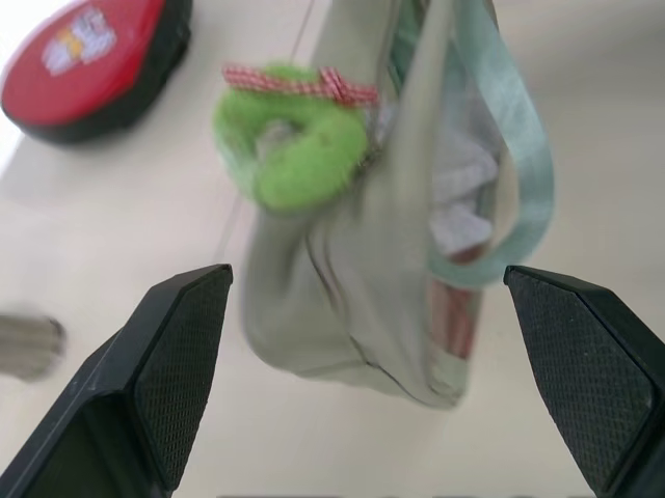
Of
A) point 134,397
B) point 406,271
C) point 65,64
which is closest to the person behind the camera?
point 134,397

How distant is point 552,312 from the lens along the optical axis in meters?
0.084

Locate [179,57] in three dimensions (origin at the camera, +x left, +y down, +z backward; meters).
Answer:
(0.178, -0.225, -0.477)

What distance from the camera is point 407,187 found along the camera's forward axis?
0.140 meters

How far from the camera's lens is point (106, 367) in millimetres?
61

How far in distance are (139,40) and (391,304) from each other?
0.428m

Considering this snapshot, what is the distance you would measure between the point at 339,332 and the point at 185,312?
0.283 feet

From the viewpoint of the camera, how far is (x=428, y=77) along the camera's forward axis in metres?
0.156

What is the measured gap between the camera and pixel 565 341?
0.258 feet

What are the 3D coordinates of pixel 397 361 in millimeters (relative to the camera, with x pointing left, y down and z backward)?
(-22, 38, -141)

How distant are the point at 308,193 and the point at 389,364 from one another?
0.217 ft

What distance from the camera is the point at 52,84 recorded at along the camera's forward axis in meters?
0.433

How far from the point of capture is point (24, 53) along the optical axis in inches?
18.67

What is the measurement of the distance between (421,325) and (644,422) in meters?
0.076

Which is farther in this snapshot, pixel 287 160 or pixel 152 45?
pixel 152 45

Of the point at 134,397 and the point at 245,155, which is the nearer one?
the point at 134,397

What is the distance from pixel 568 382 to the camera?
0.077m

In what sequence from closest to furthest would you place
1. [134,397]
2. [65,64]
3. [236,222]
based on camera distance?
[134,397] < [236,222] < [65,64]

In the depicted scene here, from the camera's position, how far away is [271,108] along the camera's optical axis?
0.156 m

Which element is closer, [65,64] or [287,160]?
[287,160]

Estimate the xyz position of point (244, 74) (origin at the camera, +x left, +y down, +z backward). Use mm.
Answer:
(32, -64, -149)

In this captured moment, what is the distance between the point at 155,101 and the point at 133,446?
488 mm

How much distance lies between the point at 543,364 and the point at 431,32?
135mm
